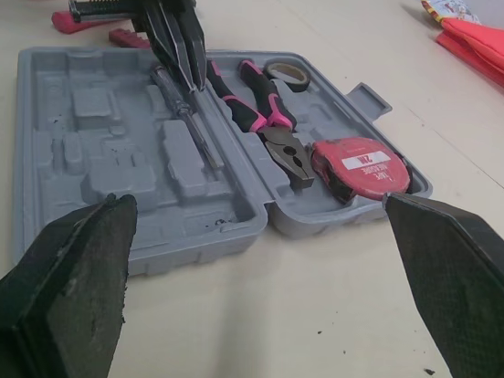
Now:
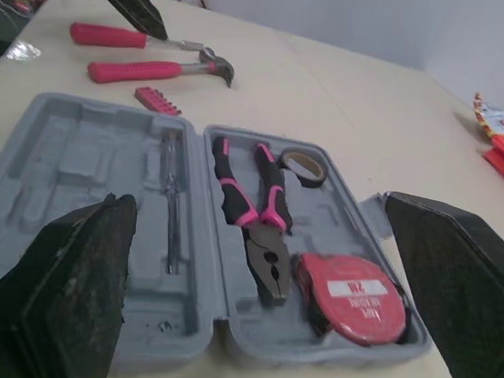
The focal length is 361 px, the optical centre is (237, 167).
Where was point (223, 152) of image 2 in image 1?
[215, 73]
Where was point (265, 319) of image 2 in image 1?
[298, 200]
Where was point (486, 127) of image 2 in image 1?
[433, 13]
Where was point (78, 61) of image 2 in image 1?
[38, 14]
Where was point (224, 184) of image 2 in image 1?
[227, 101]
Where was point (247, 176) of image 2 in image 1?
[243, 91]
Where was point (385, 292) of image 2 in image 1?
[388, 158]
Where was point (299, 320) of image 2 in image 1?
[325, 196]
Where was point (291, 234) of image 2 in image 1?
[296, 131]
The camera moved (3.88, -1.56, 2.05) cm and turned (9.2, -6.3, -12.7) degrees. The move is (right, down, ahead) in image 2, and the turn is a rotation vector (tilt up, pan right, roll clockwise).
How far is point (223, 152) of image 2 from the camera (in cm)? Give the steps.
Match in image 1: (215, 73)
Lens distortion: small
With the camera's turn undone = (215, 73) rotated by (-9.2, 6.3, 12.7) degrees = (269, 134)
Shift in x = 269 - 223 = 46 px
Pixels from centre = 269 - 237 = 32 px
Depth = (focal length * move right - pixels from centre * move ahead) / shift = (361 * 3.88 - 32 * 2.05) / 46 = (1400.68 - 65.6) / 46 = 1335.08 / 46 = 29.0 cm
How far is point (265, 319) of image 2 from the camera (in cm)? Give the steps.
Match in image 1: (298, 200)
Lens distortion: small
With the camera's turn undone = (298, 200) rotated by (-9.2, 6.3, 12.7) degrees = (326, 279)
Shift in x = 326 - 265 = 61 px
Pixels from centre = 326 - 237 = 89 px
Depth = (focal length * move right - pixels from centre * move ahead) / shift = (361 * 3.88 - 89 * 2.05) / 61 = (1400.68 - 182.45) / 61 = 1218.23 / 61 = 20.0 cm
